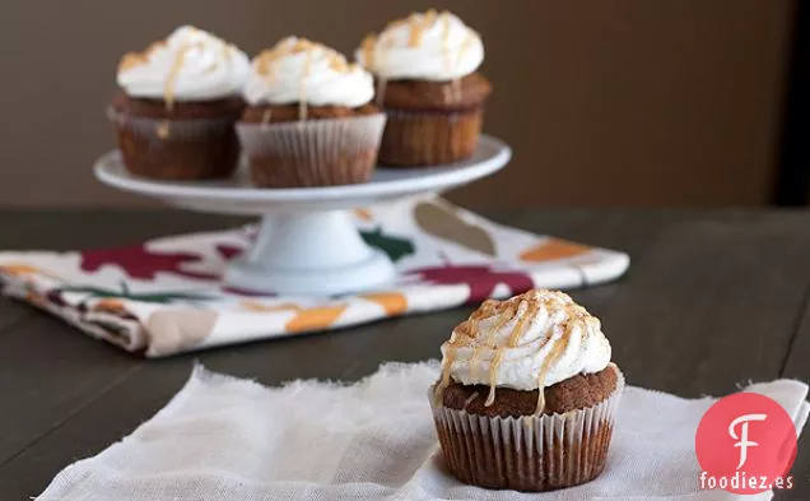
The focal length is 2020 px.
* **gripper opening for the cupcake at pixel (x=527, y=394):** 71 mm.
* **line length the white cake stand at pixel (x=308, y=219) to the paper cupcake liner at pixel (x=526, y=446):** 357 mm.
* **the white cake stand end-to-end length:** 210 mm.
* **longest side of the white frosting swirl at pixel (x=526, y=343):** 57 mm.
* **the paper cupcake liner at pixel (x=526, y=446) depth (from camera):** 712 mm.
